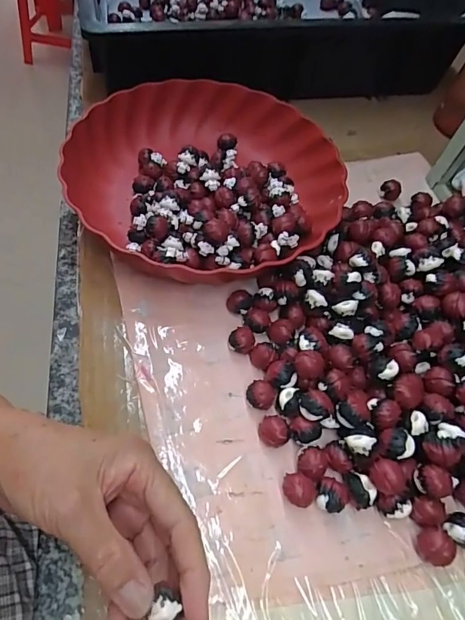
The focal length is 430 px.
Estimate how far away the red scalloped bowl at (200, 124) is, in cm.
39.3
